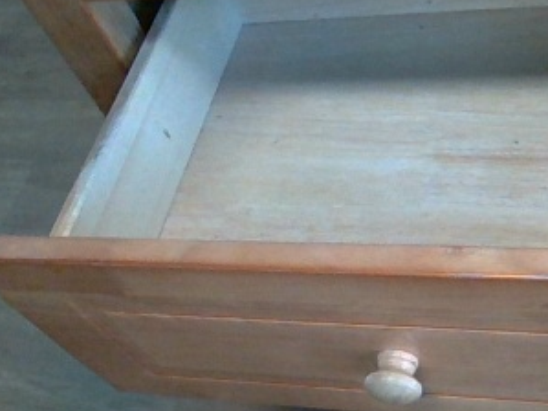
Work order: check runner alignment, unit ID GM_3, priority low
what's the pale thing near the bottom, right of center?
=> A round knob.
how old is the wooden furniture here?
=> Can't tell from the photo.
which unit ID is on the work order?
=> GM_3
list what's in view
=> An open, empty wooden drawer with a round knob, above a greyish floor.
I want to know how far the open honey-brown wooden drawer located at (444, 266) is from the camera. A rough figure will do.
=> 26 centimeters.
